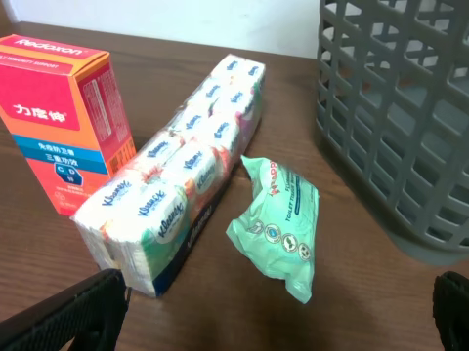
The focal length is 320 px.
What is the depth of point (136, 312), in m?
0.22
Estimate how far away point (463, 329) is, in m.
0.08
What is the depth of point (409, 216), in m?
0.26
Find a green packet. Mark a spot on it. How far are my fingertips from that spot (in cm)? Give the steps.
Where the fingertips would meet: pixel (276, 288), depth ≈ 9.5 cm
Green packet: pixel (277, 219), depth ≈ 23.6 cm
Forward = object depth − fingertip depth = 23.6 − 9.5 = 14.1 cm
Right of the fingertips ≈ -0.1 cm
Down from the fingertips ≈ -0.1 cm
Total distance = √(forward² + right² + down²) = √(14.1² + (-0.1)² + (-0.1)²) = 14.1 cm
